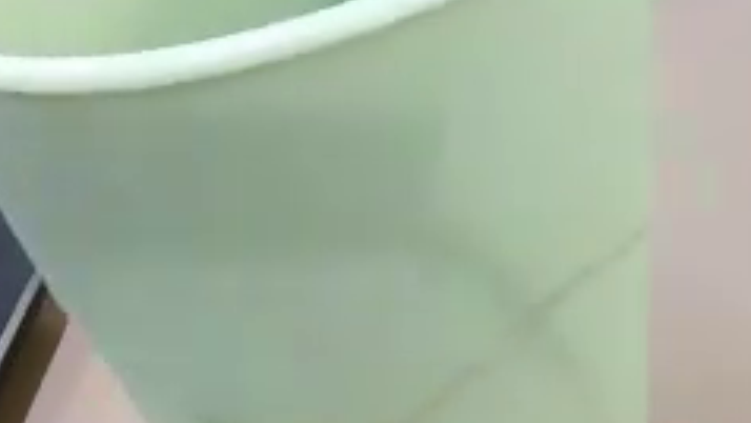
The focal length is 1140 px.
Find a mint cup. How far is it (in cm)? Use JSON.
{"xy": [282, 48], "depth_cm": 8.6}
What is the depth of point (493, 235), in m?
0.108
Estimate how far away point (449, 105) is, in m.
0.095
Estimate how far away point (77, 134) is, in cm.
9.0
